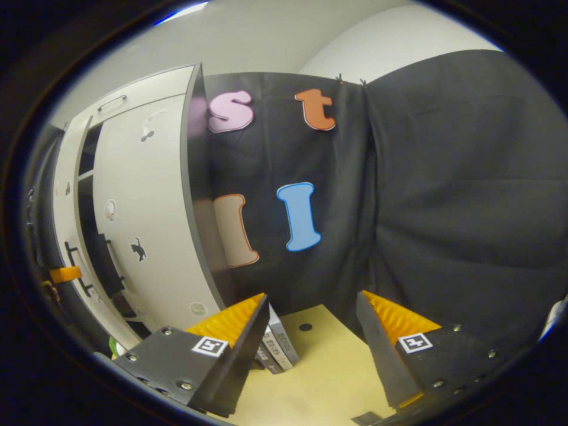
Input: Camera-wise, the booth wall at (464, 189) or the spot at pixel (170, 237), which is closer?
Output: the spot at pixel (170, 237)
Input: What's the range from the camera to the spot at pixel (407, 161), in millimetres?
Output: approx. 658 millimetres
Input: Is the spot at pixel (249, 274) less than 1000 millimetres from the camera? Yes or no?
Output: yes
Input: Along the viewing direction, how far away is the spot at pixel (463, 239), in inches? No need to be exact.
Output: approx. 17 inches
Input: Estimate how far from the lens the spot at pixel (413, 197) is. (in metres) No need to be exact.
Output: approx. 0.64 metres
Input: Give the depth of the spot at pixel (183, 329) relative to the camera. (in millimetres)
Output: approx. 338 millimetres
